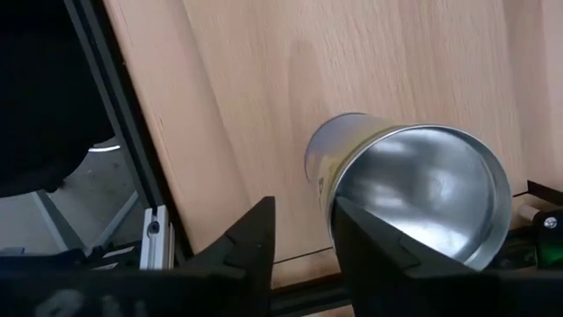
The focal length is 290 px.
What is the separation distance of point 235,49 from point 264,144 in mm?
63

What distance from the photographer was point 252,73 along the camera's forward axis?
0.18m

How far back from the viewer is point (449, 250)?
0.386ft

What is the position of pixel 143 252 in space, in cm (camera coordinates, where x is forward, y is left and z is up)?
(22.4, 10.8, -7.5)

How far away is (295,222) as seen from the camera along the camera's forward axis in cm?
20.3

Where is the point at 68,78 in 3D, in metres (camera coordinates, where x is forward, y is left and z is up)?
(0.390, 0.295, 0.110)

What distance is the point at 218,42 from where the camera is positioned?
179 millimetres

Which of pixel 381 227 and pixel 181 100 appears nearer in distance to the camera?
pixel 381 227

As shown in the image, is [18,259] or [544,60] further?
[18,259]

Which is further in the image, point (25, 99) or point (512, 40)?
point (25, 99)

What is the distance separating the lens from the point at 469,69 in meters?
0.18

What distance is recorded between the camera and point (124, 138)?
23.1 centimetres

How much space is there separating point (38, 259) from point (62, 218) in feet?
1.63

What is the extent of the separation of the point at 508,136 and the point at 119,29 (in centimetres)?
29.6

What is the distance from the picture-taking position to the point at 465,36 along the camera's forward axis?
17.8 centimetres

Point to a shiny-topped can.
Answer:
[422,194]

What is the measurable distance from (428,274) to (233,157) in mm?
156

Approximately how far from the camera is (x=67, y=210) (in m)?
1.04
